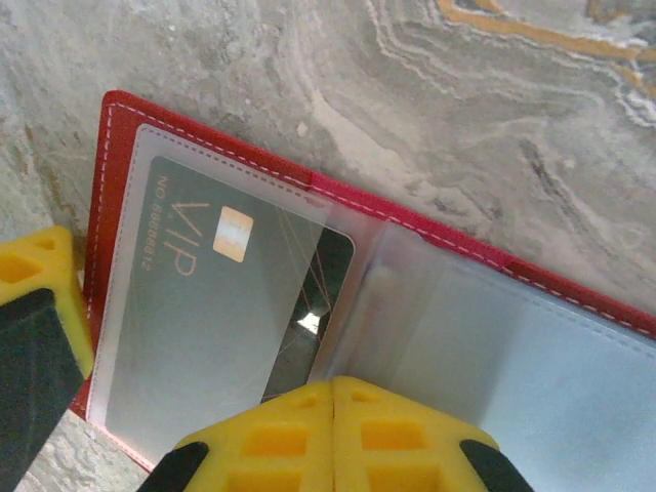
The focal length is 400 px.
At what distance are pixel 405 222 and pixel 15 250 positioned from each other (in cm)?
9.5

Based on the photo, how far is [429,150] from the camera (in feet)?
0.26

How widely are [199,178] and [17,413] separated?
0.216 feet

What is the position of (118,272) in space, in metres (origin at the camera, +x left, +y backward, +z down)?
(0.059, -0.111, 0.007)

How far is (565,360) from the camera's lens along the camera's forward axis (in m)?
0.08

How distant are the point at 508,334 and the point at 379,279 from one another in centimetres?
2.8

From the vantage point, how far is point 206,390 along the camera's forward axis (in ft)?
0.35

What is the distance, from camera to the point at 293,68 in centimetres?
8.6

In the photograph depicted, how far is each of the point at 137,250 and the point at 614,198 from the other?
0.359 ft

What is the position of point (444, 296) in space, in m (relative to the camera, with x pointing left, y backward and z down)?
(-0.024, -0.083, 0.010)

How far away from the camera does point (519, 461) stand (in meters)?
0.08

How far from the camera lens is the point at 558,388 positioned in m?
0.08

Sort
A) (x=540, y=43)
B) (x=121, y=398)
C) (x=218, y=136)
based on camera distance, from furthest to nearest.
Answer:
(x=121, y=398)
(x=218, y=136)
(x=540, y=43)

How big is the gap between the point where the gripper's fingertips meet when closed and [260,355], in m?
0.02

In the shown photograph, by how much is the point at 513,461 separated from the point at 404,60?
0.09 meters

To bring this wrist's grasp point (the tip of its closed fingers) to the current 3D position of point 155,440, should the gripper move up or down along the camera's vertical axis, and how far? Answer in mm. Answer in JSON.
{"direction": "down", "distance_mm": 23}

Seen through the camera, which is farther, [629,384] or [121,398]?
[121,398]

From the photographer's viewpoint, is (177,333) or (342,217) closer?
(342,217)

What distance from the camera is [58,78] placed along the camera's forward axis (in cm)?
11.0

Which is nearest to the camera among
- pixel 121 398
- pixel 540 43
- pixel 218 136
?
pixel 540 43

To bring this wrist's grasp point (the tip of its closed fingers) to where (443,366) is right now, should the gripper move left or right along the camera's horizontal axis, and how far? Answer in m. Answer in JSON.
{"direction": "right", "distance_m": 0.023}

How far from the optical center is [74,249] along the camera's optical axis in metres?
0.11

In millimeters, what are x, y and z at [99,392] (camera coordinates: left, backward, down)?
(72, -124, 45)

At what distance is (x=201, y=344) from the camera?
106mm

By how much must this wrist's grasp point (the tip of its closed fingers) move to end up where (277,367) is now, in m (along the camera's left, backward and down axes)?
(0.014, -0.006, -0.005)

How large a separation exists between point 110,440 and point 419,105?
0.14 m

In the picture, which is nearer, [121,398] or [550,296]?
[550,296]
